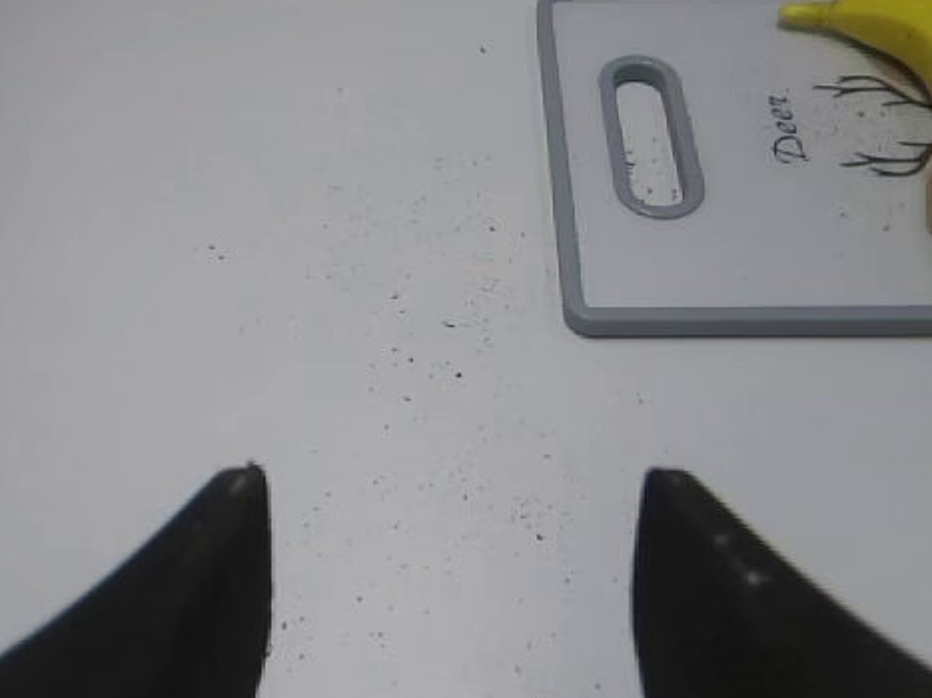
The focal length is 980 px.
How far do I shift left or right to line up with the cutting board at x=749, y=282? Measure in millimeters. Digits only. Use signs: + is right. 127
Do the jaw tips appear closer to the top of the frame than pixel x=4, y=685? yes
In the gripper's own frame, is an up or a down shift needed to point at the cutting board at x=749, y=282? down
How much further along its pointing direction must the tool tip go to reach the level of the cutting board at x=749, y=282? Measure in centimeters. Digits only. 28.2
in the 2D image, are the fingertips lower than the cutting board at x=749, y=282 yes
